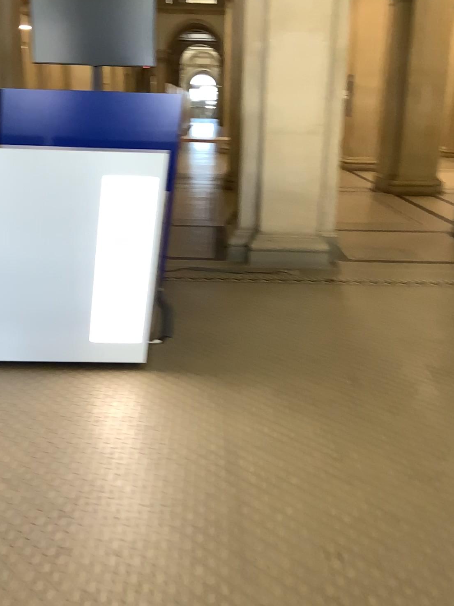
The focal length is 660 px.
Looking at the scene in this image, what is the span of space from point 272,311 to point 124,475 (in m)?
2.19

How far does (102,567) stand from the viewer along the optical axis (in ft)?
6.81

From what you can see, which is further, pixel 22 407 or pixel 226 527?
pixel 22 407

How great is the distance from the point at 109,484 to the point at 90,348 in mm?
1140

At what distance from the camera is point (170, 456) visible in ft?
8.89

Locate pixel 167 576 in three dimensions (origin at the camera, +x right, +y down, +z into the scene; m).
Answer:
(-0.18, 0.83, 2.05)

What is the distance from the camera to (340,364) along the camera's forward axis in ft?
12.2

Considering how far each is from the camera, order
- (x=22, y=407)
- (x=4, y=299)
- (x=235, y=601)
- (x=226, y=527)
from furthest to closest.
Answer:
(x=4, y=299), (x=22, y=407), (x=226, y=527), (x=235, y=601)

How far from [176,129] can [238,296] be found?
1.31 meters

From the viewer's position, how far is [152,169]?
3243 millimetres

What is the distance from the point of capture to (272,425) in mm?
2996

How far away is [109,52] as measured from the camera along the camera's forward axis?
187 inches

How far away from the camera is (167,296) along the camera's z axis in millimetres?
4829

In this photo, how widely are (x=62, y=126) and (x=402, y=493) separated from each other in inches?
136

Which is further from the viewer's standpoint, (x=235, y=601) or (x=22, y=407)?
(x=22, y=407)

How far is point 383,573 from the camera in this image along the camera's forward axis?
2.10m

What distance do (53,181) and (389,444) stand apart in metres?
1.99

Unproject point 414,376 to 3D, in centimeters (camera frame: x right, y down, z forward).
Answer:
(101, 39, 359)

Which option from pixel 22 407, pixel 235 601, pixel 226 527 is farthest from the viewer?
pixel 22 407

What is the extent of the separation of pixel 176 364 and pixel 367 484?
140 cm

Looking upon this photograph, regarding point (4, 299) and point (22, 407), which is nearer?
point (22, 407)

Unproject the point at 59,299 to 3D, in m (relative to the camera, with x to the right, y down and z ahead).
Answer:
(-0.87, -0.02, 3.42)

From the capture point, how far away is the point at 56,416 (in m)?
3.01
